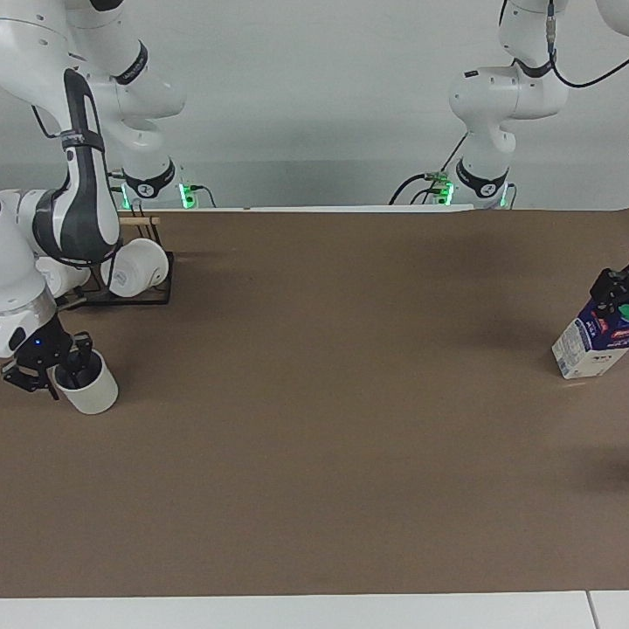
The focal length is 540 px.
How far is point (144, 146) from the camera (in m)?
1.196
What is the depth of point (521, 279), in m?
1.133
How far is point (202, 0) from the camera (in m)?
1.449
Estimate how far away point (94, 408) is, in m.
0.918
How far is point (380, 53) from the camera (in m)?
1.591
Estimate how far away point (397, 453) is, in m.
0.910
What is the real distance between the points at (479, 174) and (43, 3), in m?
0.944
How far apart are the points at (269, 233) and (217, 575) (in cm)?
70.4
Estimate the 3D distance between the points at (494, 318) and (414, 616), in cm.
56.5
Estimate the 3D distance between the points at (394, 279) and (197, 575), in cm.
66.5
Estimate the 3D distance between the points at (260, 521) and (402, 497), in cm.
22.9
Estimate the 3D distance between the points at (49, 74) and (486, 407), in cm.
85.5
